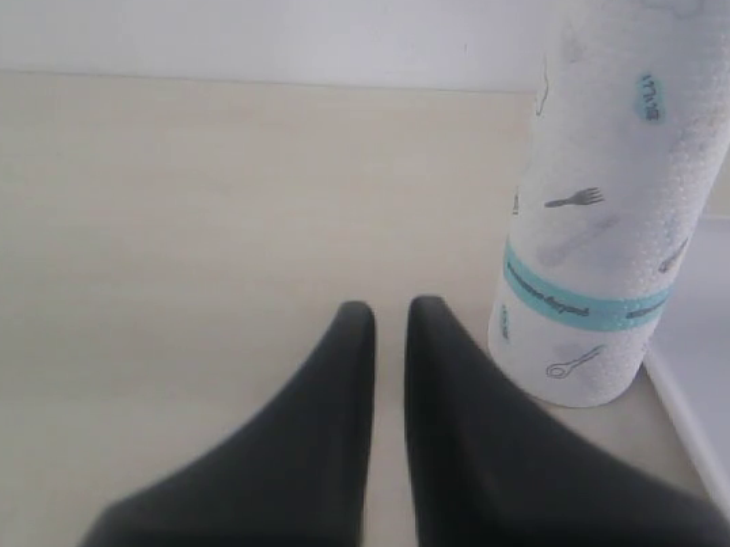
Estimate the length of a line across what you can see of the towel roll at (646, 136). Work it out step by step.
Real size ≈ 7.8 cm
Edges: (537, 92), (720, 167)
Size in the image = √((720 − 537)² + (167 − 92)²) = 198 px
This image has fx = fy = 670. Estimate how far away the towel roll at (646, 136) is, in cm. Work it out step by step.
Distance from the camera = focal length × real size ÷ size in the image = 670 × 7.8 ÷ 198 = 26.4 cm
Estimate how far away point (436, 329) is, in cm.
10.3
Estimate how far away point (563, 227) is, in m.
0.290
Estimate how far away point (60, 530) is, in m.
0.272
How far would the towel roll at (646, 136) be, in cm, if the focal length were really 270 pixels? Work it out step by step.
Distance from the camera = focal length × real size ÷ size in the image = 270 × 7.8 ÷ 198 = 10.6 cm
